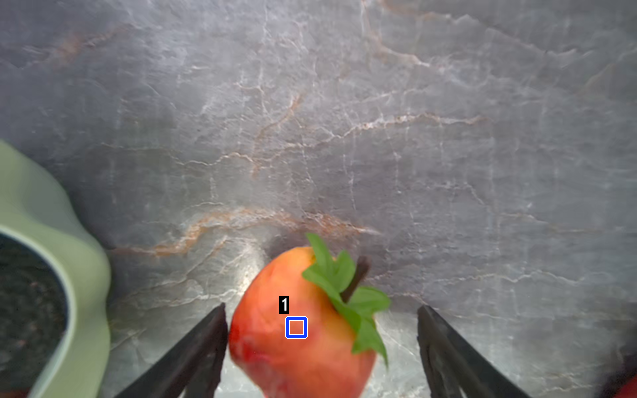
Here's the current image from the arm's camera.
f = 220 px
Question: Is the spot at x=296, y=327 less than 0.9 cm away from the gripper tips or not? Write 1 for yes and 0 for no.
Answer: 0

